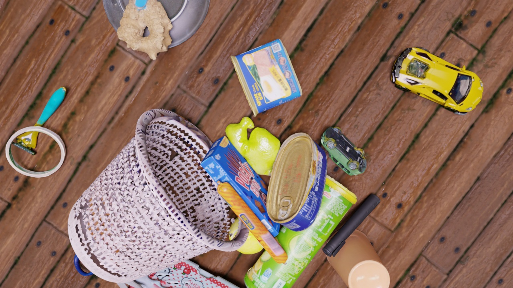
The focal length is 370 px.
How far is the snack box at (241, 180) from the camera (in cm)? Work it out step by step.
Endpoints: (210, 148), (279, 229)
Real size ≈ 16.5 cm
Size in the image = √((279 - 210)² + (229 - 148)²) = 106 px
Distance = focal length × real size / size in the image = 370 × 16.5 / 106 = 57.6 cm
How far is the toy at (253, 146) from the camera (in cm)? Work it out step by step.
Endpoints: (227, 125), (269, 175)
Real size ≈ 10.8 cm
Size in the image = √((269 - 227)² + (175 - 125)²) = 65 px
Distance = focal length × real size / size in the image = 370 × 10.8 / 65 = 61.5 cm
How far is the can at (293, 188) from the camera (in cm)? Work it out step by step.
Endpoints: (306, 133), (286, 227)
Real size ≈ 14.8 cm
Size in the image = √((306 - 286)² + (227 - 133)²) = 96 px
Distance = focal length × real size / size in the image = 370 × 14.8 / 96 = 57.0 cm
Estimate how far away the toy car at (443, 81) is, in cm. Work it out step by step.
Endpoints: (395, 61), (481, 99)
Real size ≈ 15.1 cm
Size in the image = √((481 - 395)² + (99 - 61)²) = 94 px
Distance = focal length × real size / size in the image = 370 × 15.1 / 94 = 59.4 cm
